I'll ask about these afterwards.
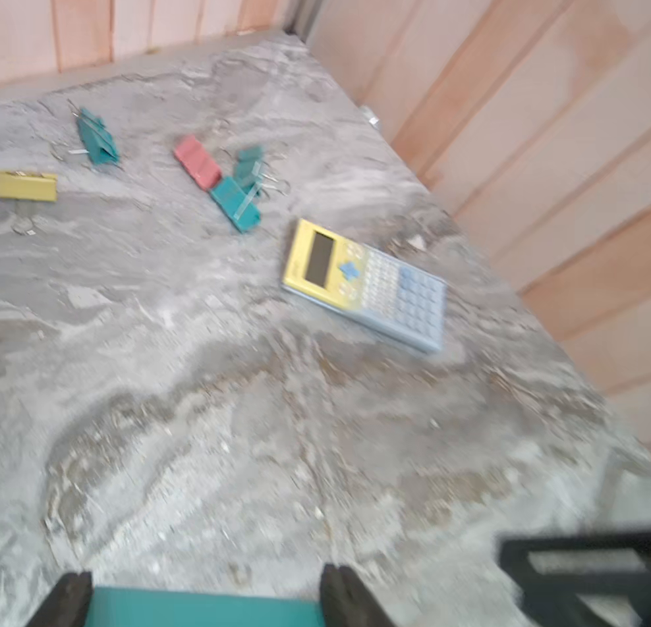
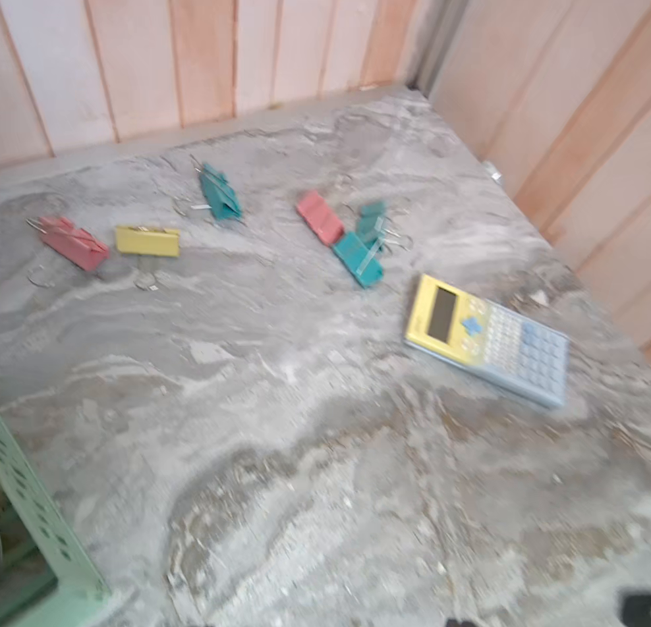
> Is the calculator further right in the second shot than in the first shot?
Yes.
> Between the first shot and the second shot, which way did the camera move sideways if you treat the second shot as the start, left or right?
Right.
